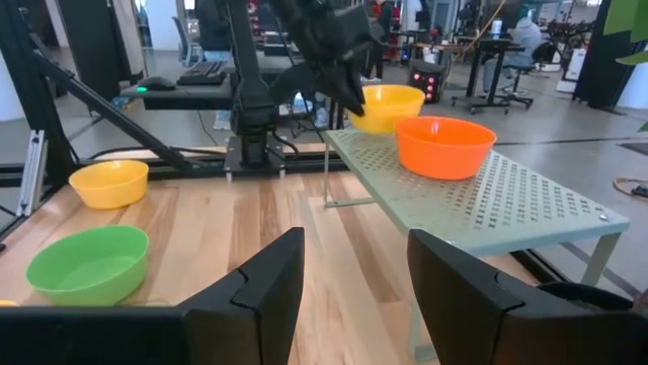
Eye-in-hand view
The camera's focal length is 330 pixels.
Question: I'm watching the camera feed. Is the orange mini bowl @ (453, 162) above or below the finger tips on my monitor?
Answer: The orange mini bowl @ (453, 162) appears above the finger tips in the photo.

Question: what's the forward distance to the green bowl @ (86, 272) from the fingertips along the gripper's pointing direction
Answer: It's 25.0 cm.

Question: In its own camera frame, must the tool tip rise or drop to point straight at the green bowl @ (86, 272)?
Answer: The answer is down.

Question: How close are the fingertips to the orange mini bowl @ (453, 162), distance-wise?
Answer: Approximately 27.8 cm.

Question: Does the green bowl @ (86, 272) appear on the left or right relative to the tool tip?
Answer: Pretty sure it's left.

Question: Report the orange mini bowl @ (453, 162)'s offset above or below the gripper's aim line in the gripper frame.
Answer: Move 4.5 cm down.

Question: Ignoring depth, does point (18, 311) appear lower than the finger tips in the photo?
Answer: Yes.

